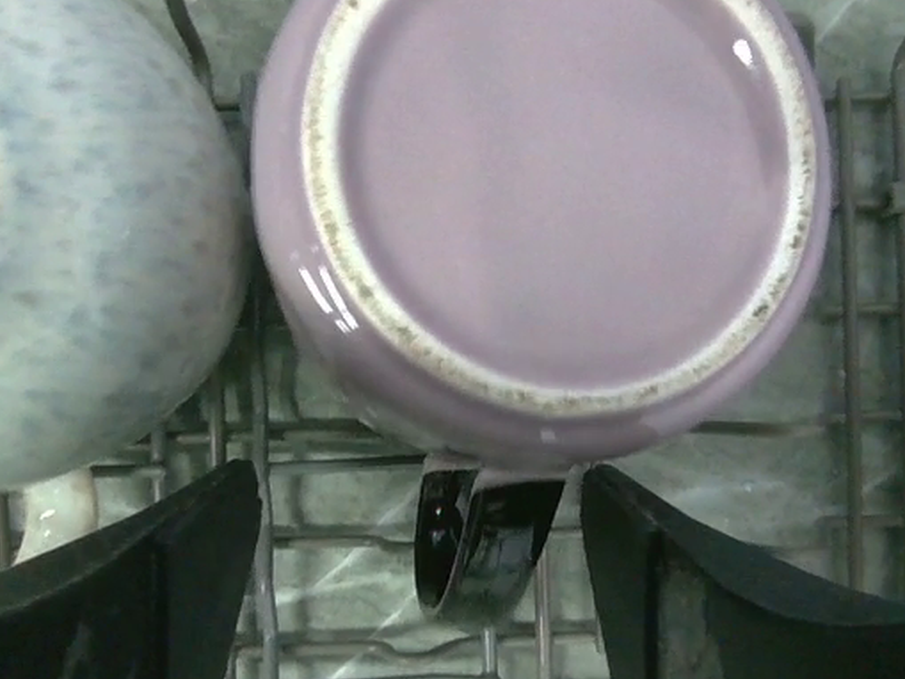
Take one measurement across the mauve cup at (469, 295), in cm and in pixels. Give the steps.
Physical span: about 7.3 cm
Opposite edges: (276, 295), (809, 295)
Span in pixels = 809 - 276 = 533 px
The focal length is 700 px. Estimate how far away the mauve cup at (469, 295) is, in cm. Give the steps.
Depth = focal length * physical span / span in pixels = 700 * 7.3 / 533 = 9.6 cm
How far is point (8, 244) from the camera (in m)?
0.092
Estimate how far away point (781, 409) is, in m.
0.191
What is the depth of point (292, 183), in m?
0.089
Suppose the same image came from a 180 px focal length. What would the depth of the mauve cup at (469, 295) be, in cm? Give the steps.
Depth = focal length * physical span / span in pixels = 180 * 7.3 / 533 = 2.5 cm
